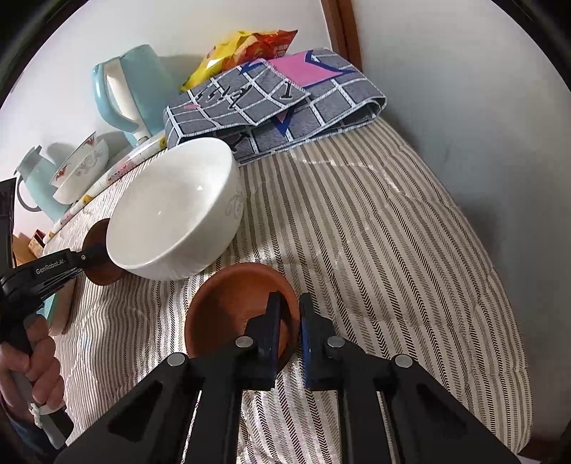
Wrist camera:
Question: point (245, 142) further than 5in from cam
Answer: yes

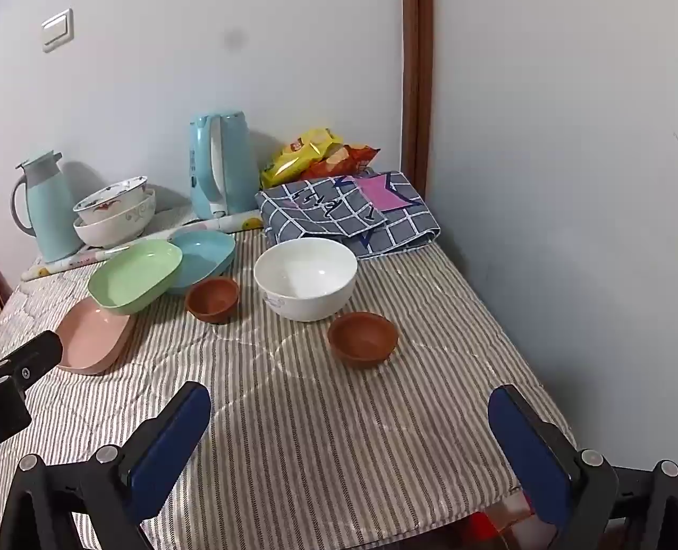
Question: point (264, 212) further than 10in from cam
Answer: yes

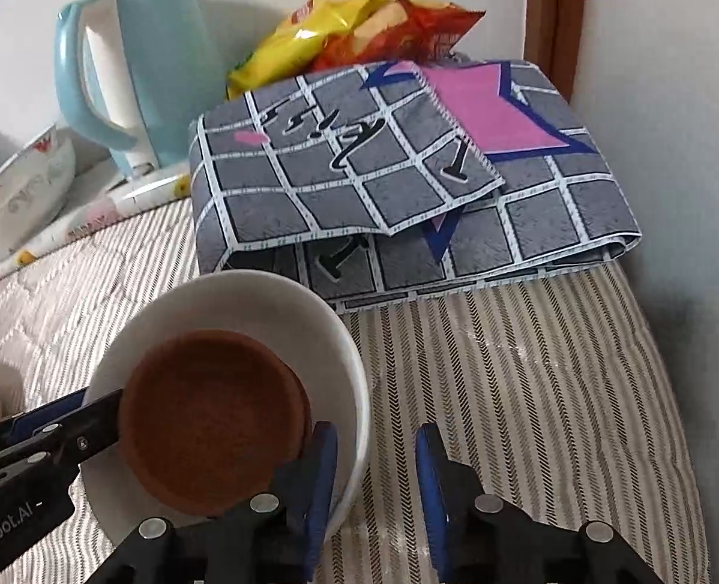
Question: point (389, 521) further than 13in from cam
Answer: no

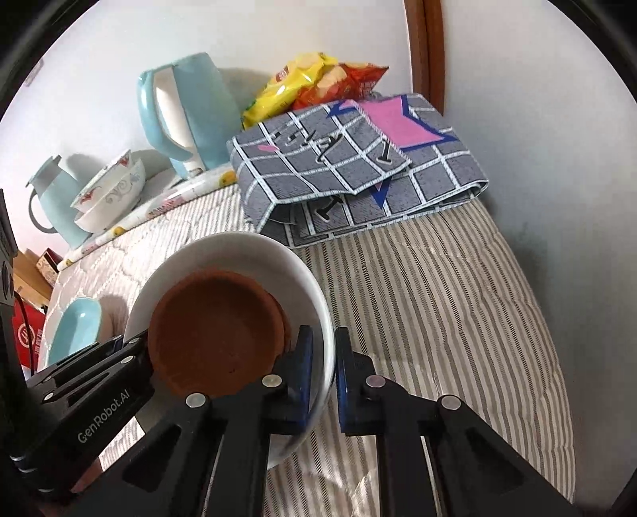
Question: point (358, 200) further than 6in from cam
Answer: yes

